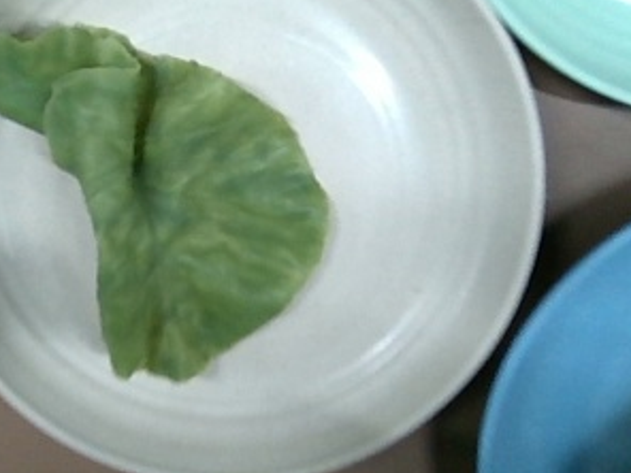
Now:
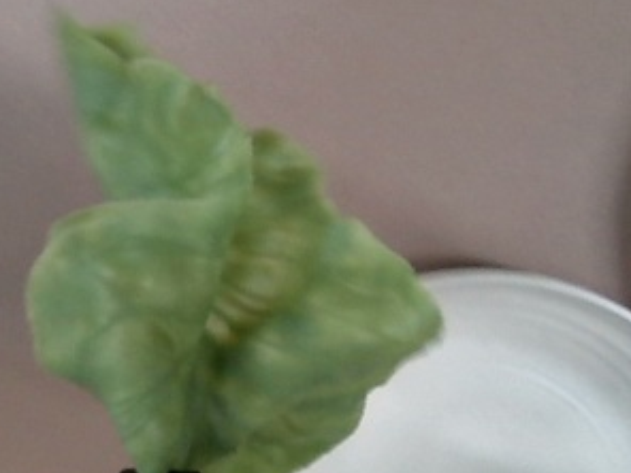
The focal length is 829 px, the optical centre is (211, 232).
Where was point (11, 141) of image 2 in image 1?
out of view
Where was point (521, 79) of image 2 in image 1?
out of view
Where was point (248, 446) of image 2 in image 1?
moved
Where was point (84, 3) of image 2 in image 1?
out of view
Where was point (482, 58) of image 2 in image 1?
out of view
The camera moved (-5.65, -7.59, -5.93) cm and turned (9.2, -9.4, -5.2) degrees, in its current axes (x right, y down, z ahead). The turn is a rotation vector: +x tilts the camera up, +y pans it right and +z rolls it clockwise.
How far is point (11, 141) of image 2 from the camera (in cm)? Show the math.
Match in image 1: out of view, so can't triangulate
Depth by eye ≈ 36.9 cm
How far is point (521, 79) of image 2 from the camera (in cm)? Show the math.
Match in image 1: out of view, so can't triangulate
Depth by eye ≈ 32.3 cm
